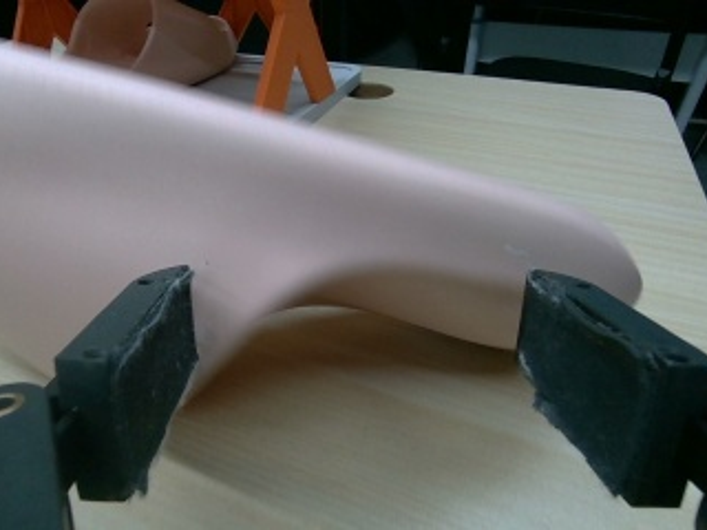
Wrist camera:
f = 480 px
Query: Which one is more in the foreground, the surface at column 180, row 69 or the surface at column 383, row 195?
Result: the surface at column 383, row 195
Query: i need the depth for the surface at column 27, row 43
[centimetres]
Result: 37.4 centimeters
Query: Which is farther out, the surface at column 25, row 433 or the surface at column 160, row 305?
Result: the surface at column 160, row 305
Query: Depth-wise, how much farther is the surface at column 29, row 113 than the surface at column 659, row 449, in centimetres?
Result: 5.2 centimeters
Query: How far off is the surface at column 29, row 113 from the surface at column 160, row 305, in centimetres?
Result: 8.3 centimeters
